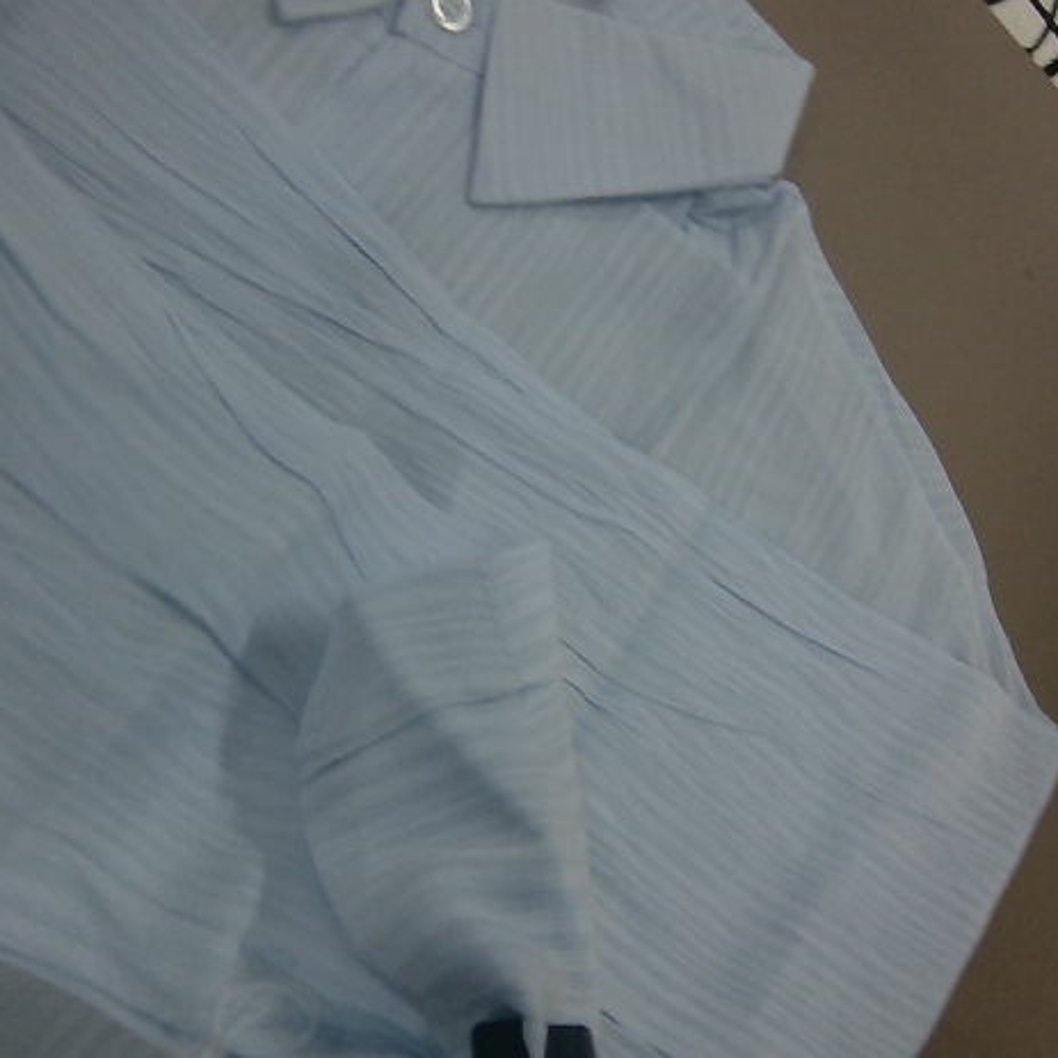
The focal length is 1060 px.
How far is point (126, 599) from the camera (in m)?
0.227
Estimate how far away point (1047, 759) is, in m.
0.342
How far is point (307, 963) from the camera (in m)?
0.209
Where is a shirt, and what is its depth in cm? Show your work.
Pixel: (149, 499)
Edges: (82, 997), (446, 290)
Apparent span = sqrt((446 - 82)^2 + (997 - 290)^2) = 795 px
Physical span ≈ 17.9 cm
Distance = focal length * physical span / apparent span = 1060 * 17.9 / 795 = 23.9 cm
